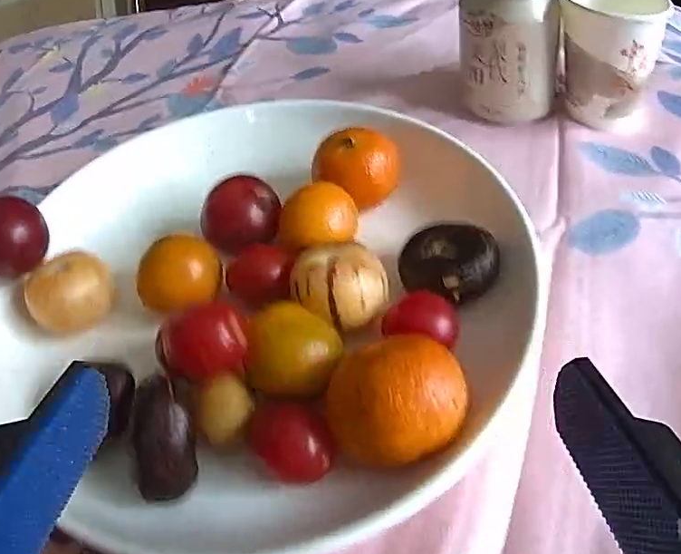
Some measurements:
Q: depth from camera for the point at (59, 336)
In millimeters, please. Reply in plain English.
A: The point at (59, 336) has a depth from the camera of 243 mm.
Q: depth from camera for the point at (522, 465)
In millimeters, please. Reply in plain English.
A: The point at (522, 465) has a depth from the camera of 190 mm.
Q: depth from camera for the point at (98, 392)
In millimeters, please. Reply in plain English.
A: The point at (98, 392) has a depth from the camera of 106 mm.
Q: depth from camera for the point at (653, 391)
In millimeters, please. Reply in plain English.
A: The point at (653, 391) has a depth from the camera of 196 mm.
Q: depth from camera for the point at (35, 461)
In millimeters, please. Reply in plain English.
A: The point at (35, 461) has a depth from the camera of 80 mm.
